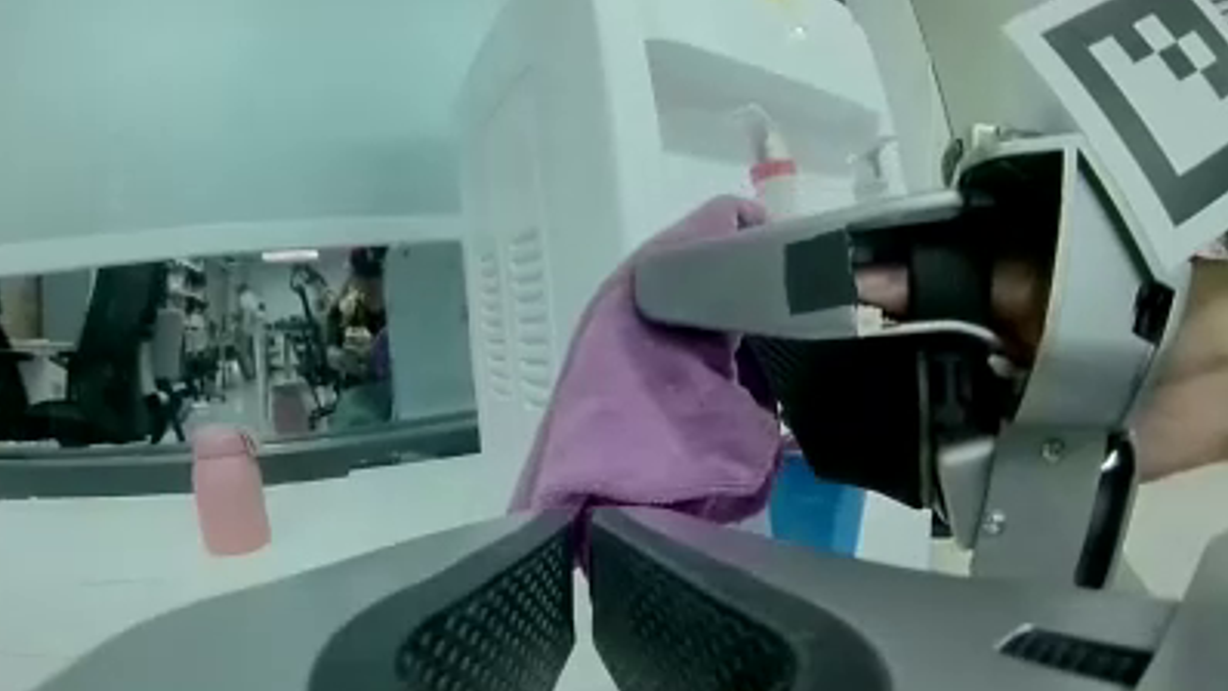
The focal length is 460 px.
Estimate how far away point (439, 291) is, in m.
0.931
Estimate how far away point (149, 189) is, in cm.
60.8
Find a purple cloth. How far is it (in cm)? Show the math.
Location: (652, 421)
Endpoints: (561, 377), (777, 459)
Span in the image = sqrt((777 - 561)^2 + (459 - 377)^2) = 231 px
True span: about 7.0 cm
Depth = focal length * true span / span in the image = 460 * 7.0 / 231 = 13.9 cm
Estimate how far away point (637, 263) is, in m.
0.159
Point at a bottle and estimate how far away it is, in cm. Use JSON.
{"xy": [229, 485], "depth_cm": 39.6}
